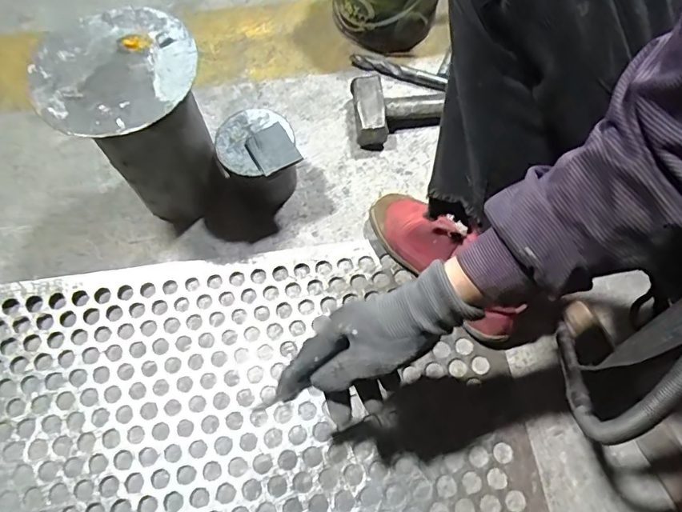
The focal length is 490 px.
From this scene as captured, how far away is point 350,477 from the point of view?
0.515 metres

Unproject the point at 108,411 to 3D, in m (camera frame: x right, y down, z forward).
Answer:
(-0.256, 0.171, 0.542)

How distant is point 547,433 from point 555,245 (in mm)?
297

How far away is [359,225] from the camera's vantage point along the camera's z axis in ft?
2.059

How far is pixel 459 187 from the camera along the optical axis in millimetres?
459

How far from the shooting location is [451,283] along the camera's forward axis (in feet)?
1.188

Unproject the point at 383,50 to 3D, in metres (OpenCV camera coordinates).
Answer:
(0.063, -0.304, 0.729)

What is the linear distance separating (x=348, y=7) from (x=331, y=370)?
0.508 metres

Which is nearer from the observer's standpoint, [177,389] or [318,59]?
[177,389]

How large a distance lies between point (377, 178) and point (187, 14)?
37.0 cm

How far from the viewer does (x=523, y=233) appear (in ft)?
1.069

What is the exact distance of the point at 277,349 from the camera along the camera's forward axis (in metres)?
0.569

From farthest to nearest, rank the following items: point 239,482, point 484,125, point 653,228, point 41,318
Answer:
point 41,318 → point 239,482 → point 484,125 → point 653,228

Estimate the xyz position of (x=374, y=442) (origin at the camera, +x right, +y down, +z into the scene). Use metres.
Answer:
(0.035, 0.199, 0.526)

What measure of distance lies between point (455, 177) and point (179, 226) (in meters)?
0.354

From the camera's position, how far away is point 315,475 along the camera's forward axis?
515 mm

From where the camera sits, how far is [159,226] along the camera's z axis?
2.049ft

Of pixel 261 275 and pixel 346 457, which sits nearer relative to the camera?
pixel 346 457

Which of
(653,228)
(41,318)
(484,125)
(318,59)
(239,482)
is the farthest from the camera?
(318,59)

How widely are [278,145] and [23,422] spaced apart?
41.4cm

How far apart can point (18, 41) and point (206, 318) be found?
49.7cm

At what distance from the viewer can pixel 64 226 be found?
0.624 metres
